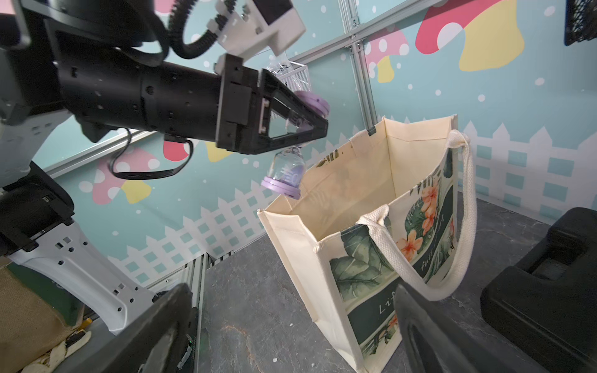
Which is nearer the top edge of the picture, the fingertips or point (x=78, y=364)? the fingertips
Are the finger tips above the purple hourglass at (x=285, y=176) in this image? no
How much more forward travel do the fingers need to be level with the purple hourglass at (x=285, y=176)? 130 mm
